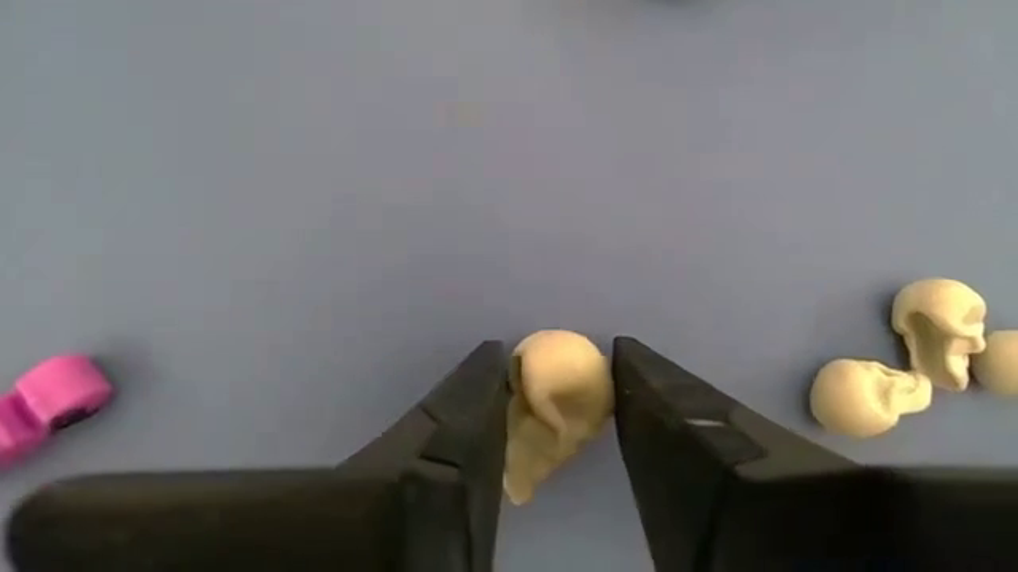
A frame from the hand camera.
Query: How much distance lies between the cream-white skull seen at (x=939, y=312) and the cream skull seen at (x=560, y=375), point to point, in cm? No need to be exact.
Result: 8 cm
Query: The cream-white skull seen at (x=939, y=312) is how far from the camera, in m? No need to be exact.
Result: 0.11 m
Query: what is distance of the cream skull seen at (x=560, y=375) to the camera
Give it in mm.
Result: 95 mm
